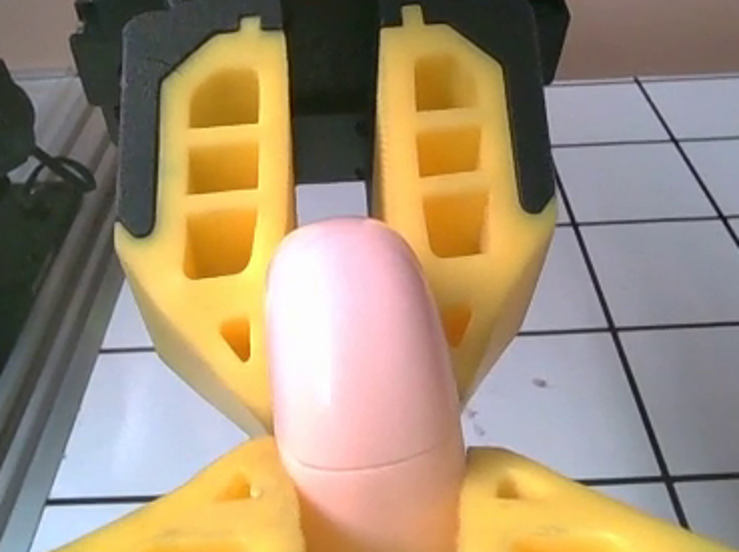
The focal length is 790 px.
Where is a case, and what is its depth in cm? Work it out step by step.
Location: (359, 379)
Edge pixels: (273, 430), (460, 410)
Apparent size = √((460 - 273)² + (430 - 410)²) = 188 px
Physical size ≈ 2.0 cm
Distance = focal length × physical size / apparent size = 790 × 2.0 / 188 = 8.4 cm
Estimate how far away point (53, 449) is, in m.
0.407
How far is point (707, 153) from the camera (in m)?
0.598
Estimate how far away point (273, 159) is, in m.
0.121
